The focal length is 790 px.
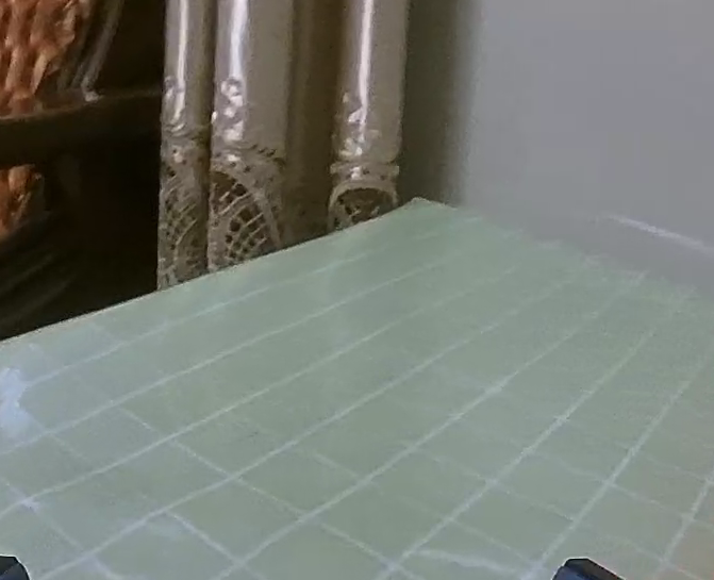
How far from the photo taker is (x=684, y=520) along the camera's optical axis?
275mm

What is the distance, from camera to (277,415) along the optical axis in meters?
0.321

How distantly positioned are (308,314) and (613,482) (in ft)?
0.617

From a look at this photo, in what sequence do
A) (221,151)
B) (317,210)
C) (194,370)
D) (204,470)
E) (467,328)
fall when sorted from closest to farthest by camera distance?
(204,470)
(194,370)
(467,328)
(221,151)
(317,210)

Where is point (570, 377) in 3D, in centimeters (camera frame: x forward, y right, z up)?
(37.9, 10.5, -4.1)

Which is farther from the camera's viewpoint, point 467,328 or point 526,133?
point 526,133

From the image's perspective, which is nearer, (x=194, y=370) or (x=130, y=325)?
(x=194, y=370)

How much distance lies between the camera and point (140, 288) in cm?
77.5

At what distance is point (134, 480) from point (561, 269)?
13.82 inches

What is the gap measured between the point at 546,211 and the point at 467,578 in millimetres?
463

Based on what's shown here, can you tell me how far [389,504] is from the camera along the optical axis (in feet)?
0.892

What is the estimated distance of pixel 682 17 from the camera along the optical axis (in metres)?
0.544

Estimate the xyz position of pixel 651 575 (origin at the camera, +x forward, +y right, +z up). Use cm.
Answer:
(24.4, 10.2, -9.4)

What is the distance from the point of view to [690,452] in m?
0.321

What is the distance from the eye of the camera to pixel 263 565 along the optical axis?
234mm

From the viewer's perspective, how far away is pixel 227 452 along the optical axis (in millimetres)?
292

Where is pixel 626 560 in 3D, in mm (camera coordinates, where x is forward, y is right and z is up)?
(251, 94, -90)

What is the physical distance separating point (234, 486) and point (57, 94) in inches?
22.59

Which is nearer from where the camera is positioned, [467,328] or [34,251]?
[467,328]

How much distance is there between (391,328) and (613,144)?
0.301 metres

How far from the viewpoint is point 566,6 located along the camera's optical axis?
23.67 inches

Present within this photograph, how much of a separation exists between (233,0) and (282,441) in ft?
1.384

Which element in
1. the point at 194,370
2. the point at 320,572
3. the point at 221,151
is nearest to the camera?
the point at 320,572
